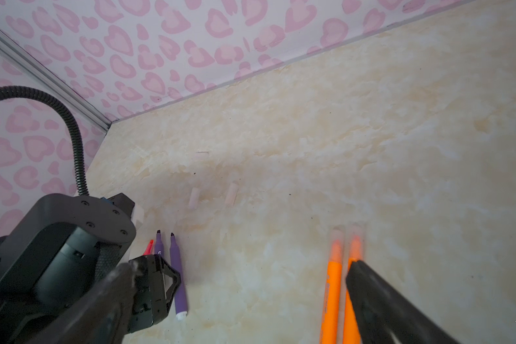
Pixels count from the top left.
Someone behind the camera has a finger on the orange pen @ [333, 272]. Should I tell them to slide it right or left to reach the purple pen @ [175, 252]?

Left.

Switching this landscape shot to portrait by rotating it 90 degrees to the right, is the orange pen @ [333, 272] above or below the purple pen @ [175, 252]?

Below.

